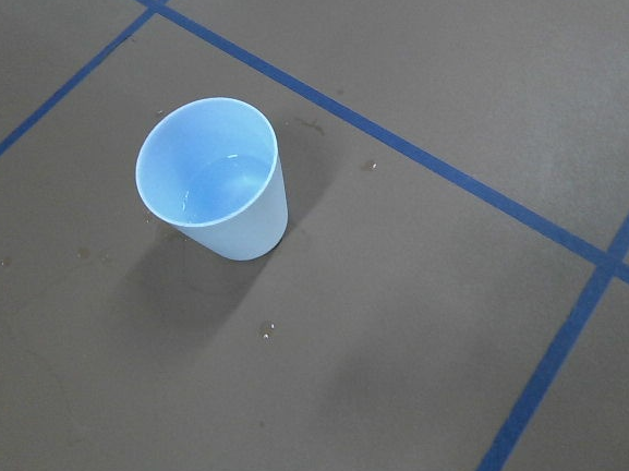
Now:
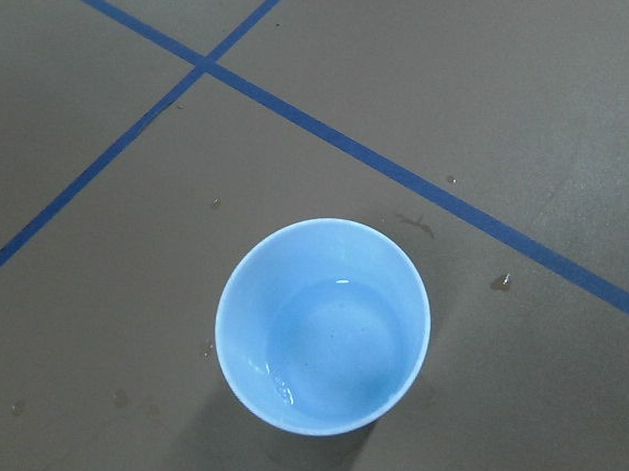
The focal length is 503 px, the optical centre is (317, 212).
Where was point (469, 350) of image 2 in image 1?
[339, 212]
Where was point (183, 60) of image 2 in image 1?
[139, 3]
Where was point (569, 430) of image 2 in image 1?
[403, 262]
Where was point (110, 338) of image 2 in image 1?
[76, 212]
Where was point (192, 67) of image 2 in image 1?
[145, 8]
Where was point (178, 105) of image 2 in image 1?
[133, 39]
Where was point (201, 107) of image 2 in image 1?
[151, 40]
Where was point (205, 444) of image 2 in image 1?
[144, 280]
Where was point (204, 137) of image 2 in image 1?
[152, 64]
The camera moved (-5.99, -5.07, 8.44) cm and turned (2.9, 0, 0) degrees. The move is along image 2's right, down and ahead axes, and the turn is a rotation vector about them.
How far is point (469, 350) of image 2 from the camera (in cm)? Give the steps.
Match in image 1: (339, 212)
Lens distortion: small
With the camera's turn undone = (339, 212) rotated by (-2.9, 0, 0) degrees = (339, 237)
Disparity in x = 339 - 469 = -130 px
Pixels from centre = 339 - 317 = 22 px
Depth = (focal length * move right - pixels from centre * move ahead) / disparity = (503 * (-5.99) - 22 * 8.44) / (-130) = (-3012.97 - 185.68) / (-130) = -3198.65 / (-130) = 24.6 cm
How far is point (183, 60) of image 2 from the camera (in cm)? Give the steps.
Match in image 1: (139, 3)
Lens distortion: small
With the camera's turn undone = (139, 3) rotated by (-2.9, 0, 0) degrees = (142, 32)
Disparity in x = 142 - 183 = -41 px
Pixels from centre = 142 - 317 = -175 px
Depth = (focal length * move right - pixels from centre * move ahead) / disparity = (503 * (-5.99) - (-175) * 8.44) / (-41) = (-3012.97 - (-1477)) / (-41) = -1535.97 / (-41) = 37.5 cm
